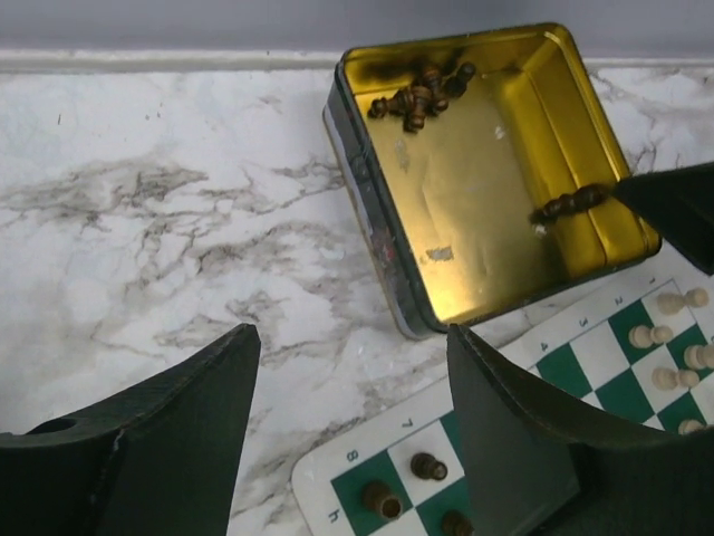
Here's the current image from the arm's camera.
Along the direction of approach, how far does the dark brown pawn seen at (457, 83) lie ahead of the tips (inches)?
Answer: 9.2
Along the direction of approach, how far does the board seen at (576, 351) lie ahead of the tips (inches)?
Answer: 3.5
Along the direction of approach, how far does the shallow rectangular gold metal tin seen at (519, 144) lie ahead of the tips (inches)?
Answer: 8.7
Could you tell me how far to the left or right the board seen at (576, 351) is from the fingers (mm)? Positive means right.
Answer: +147
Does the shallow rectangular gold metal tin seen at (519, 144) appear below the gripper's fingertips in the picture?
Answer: no
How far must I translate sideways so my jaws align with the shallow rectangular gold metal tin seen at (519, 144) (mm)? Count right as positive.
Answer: +116
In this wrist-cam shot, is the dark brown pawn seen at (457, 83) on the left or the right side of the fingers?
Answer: right
